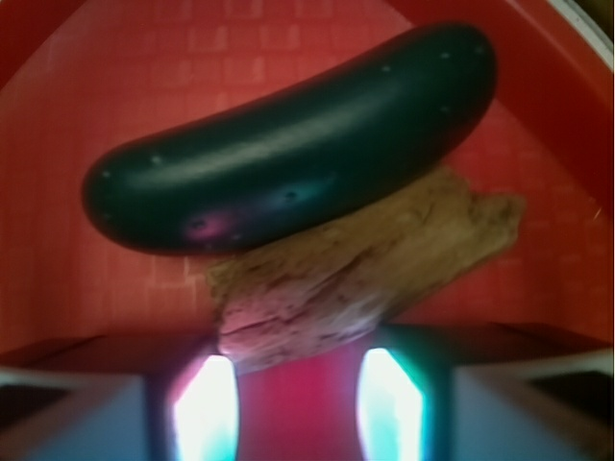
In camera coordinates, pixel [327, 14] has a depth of seven centimetres.
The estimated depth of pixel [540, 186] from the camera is seven centimetres.
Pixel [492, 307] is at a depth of seven centimetres.
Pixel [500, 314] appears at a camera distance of seven centimetres.
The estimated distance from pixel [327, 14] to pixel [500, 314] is eight centimetres.
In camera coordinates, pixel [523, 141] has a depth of seven centimetres.
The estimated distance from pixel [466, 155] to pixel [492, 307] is three centimetres.
